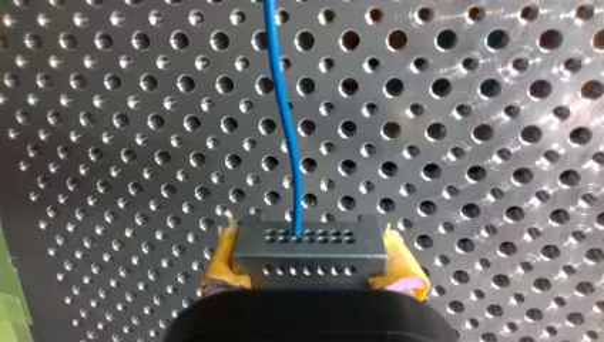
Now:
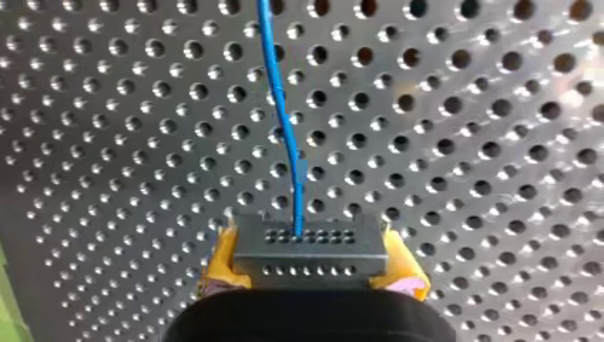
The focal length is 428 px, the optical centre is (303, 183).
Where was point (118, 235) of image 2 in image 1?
[147, 295]
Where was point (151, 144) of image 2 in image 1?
[185, 209]
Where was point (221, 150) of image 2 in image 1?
[253, 214]
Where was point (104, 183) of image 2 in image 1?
[136, 245]
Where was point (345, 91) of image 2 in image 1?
[375, 161]
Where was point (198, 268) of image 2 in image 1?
hidden
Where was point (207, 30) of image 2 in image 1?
[244, 107]
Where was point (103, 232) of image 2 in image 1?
[131, 292]
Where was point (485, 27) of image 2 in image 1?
[507, 105]
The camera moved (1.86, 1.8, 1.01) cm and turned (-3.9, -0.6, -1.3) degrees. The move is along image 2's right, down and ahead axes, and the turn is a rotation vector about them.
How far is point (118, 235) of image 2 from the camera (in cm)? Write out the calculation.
In image 1: (147, 295)
Lens distortion: small
Corrected for the turn = (147, 295) rotated by (3.9, 0.6, 1.3) degrees = (152, 261)
Parallax in x = 152 - 118 = 34 px
Pixels from centre = 152 - 303 = -151 px
Depth = (focal length * move right - pixels from centre * move ahead) / parallax = (428 * 1.86 - (-151) * 1.01) / 34 = (796.08 - (-152.51)) / 34 = 948.59 / 34 = 27.9 cm
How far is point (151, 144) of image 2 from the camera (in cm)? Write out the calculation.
In image 1: (185, 209)
Lens distortion: small
Corrected for the turn = (185, 209) rotated by (3.9, 0.6, 1.3) degrees = (190, 177)
Parallax in x = 190 - 151 = 39 px
Pixels from centre = 190 - 303 = -113 px
Depth = (focal length * move right - pixels from centre * move ahead) / parallax = (428 * 1.86 - (-113) * 1.01) / 39 = (796.08 - (-114.13)) / 39 = 910.21 / 39 = 23.3 cm
